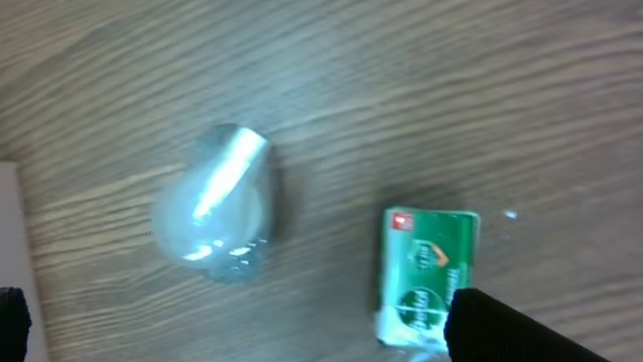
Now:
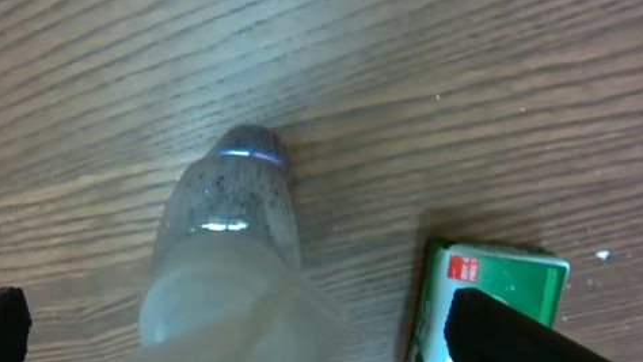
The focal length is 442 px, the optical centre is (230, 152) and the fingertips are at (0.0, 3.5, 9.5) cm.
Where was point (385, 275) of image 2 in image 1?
[352, 240]
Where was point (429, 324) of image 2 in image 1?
[383, 269]
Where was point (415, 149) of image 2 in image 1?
[366, 143]
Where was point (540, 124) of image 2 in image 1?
[451, 121]
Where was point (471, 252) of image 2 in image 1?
[407, 210]
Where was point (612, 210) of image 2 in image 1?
[513, 181]
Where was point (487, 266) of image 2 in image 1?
[420, 219]
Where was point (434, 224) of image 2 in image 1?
[385, 198]
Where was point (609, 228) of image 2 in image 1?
[513, 194]
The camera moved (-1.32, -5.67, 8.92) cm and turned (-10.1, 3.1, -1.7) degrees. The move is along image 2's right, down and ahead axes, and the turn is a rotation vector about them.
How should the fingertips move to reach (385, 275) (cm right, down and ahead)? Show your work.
Same point in image 1: (352, 240)
Lens distortion: small
Without the rotation = (352, 240) rotated by (10.1, -3.1, 1.7) degrees = (323, 163)
Shift in y = 163 - 275 = -112 px
Pixels from centre = 163 - 152 = 11 px
Depth = (focal length * move down - pixels from centre * move ahead) / shift = (442 * (-5.67) - 11 * 8.92) / (-112) = (-2506.14 - 98.12) / (-112) = -2604.26 / (-112) = 23.3 cm
Right of the camera = (x - centre x) * depth / focal length = (385 - 230) * 23.3 / 442 = 8.2 cm
Down from the camera = (y - centre y) * depth / focal length = (275 - 152) * 23.3 / 442 = 6.5 cm
Offset = (right, down, depth) - fingertips = (8.2, 6.5, 23.3) - (0.0, 3.5, 9.5) = (8.2, 3.0, 13.8) cm
If I closed now, would that point be between the fingertips? no
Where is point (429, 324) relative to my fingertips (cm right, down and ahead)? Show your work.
Same point in image 1: (383, 269)
Lens distortion: small
Without the rotation = (383, 269) rotated by (10.1, -3.1, 1.7) degrees = (350, 191)
Shift in y = 191 - 324 = -133 px
Pixels from centre = 191 - 152 = 39 px
Depth = (focal length * move down - pixels from centre * move ahead) / shift = (442 * (-5.67) - 39 * 8.92) / (-133) = (-2506.14 - 347.88) / (-133) = -2854.02 / (-133) = 21.5 cm
Right of the camera ≈ 9.8 cm
Down from the camera ≈ 8.5 cm
Offset = (right, down, depth) - fingertips = (9.8, 8.5, 21.5) - (0.0, 3.5, 9.5) = (9.8, 5.0, 12.0) cm
If I closed now, would that point be between the fingertips? no
